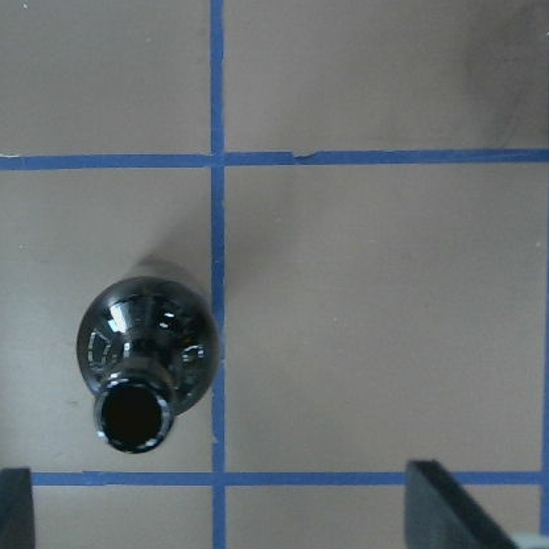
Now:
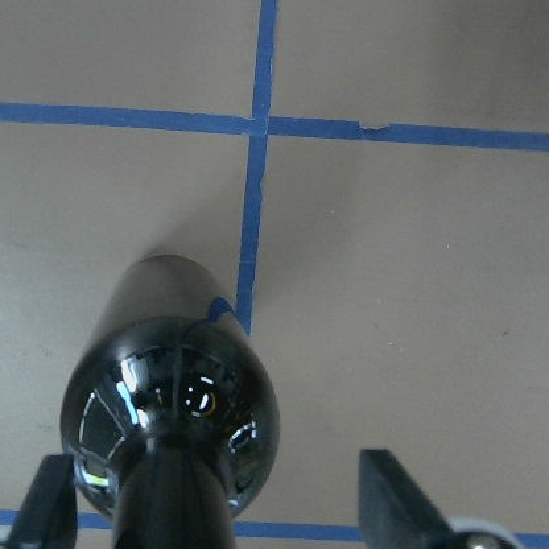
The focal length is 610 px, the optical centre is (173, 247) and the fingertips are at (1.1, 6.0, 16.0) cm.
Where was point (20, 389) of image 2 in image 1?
[50, 373]
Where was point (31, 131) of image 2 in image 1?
[48, 175]
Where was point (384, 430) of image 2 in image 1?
[339, 391]
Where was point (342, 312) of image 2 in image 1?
[294, 297]
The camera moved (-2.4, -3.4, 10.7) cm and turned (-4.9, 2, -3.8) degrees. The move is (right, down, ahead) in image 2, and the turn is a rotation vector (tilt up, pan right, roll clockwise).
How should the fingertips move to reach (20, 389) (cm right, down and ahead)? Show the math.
In image 1: (50, 373)
Lens distortion: small
Corrected for the turn = (50, 373) rotated by (4.9, -2, 3.8) degrees = (23, 311)
Parallax in y = 311 − 389 = -78 px
Pixels from centre = 311 − 247 = 64 px
Depth = (focal length × move down − pixels from centre × move ahead) / parallax = (610 × (-3.4) − 64 × 10.7) / (-78) = (-2074 − 684.8) / (-78) = -2758.8 / (-78) = 35.4 cm
Right of the camera = (x − centre x) × depth / focal length = (20 − 173) × 35.4 / 610 = -8.9 cm
Down from the camera = (y − centre y) × depth / focal length = (389 − 247) × 35.4 / 610 = 8.2 cm
From the fingertips = (right, down, depth) − fingertips = (-8.9, 8.2, 35.4) − (1.1, 6.0, 16.0) = (-10.0, 2.2, 19.4) cm
Between the fingers? no
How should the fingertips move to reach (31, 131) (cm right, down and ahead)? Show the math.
In image 1: (48, 175)
Lens distortion: small
Corrected for the turn = (48, 175) rotated by (4.9, -2, 3.8) degrees = (31, 112)
Parallax in y = 112 − 131 = -19 px
Pixels from centre = 112 − 247 = -135 px
Depth = (focal length × move down − pixels from centre × move ahead) / parallax = (610 × (-3.4) − (-135) × 10.7) / (-19) = (-2074 − (-1444.5)) / (-19) = -629.5 / (-19) = 33.1 cm
Right of the camera = (x − centre x) × depth / focal length = (31 − 173) × 33.1 / 610 = -7.7 cm
Down from the camera = (y − centre y) × depth / focal length = (131 − 247) × 33.1 / 610 = -6.3 cm
From the fingertips = (right, down, depth) − fingertips = (-7.7, -6.3, 33.1) − (1.1, 6.0, 16.0) = (-8.8, -12.3, 17.1) cm
Between the fingers? no
